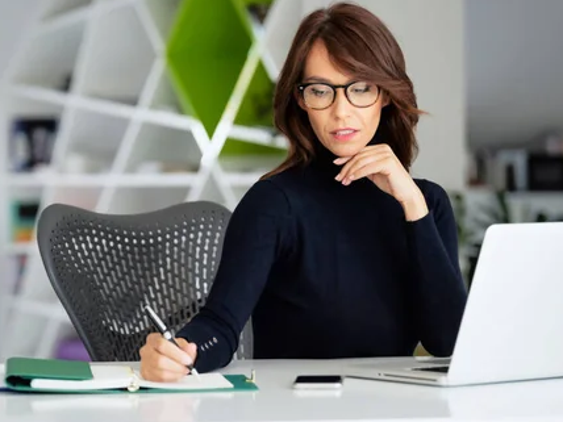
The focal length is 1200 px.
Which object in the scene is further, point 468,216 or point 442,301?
point 468,216

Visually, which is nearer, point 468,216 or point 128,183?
point 128,183

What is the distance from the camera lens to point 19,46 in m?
6.30

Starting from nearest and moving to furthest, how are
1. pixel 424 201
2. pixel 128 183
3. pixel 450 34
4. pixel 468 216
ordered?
1. pixel 424 201
2. pixel 450 34
3. pixel 128 183
4. pixel 468 216

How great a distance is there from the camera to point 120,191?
5897 mm

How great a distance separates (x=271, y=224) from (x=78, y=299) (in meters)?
0.48

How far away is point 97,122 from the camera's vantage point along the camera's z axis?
6.08 metres

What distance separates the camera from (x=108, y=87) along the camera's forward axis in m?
5.99

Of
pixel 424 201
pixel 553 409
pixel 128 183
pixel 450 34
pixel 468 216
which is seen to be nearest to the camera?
pixel 553 409

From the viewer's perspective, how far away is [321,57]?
204 cm

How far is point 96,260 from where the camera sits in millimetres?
2463

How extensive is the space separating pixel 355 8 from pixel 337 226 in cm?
39

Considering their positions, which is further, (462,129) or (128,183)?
(128,183)

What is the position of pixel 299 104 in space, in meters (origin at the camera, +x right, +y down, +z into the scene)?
(0.03, -0.19, 2.13)

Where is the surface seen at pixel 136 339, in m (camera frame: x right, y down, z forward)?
(-0.30, 0.26, 2.45)

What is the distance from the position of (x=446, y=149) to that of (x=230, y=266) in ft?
9.57

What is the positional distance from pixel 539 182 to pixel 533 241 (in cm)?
621

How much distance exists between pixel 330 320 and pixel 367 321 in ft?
0.22

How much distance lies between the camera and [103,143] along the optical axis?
20.4 feet

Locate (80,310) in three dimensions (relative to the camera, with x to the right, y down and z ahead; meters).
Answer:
(-0.39, 0.20, 2.36)

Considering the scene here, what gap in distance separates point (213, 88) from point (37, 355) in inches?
64.5

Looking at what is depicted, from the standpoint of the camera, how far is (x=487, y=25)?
23.2 ft

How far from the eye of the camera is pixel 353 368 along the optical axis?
6.12ft
